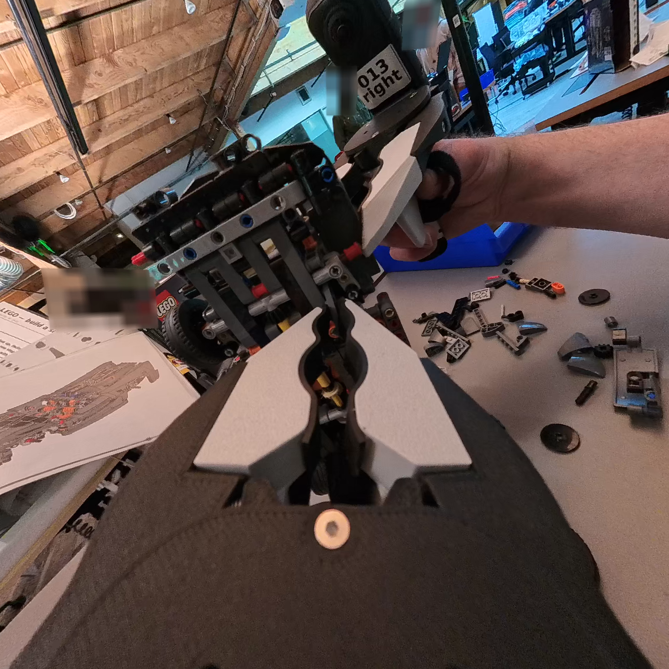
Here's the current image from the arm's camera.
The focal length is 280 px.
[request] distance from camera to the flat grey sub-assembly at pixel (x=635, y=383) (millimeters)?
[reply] ~203 millimetres
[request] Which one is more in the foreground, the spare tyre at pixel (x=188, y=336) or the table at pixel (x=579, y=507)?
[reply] the spare tyre
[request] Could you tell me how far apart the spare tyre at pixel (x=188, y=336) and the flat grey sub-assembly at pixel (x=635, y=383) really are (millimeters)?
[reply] ~301 millimetres
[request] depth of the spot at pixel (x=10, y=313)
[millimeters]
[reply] ~397 millimetres
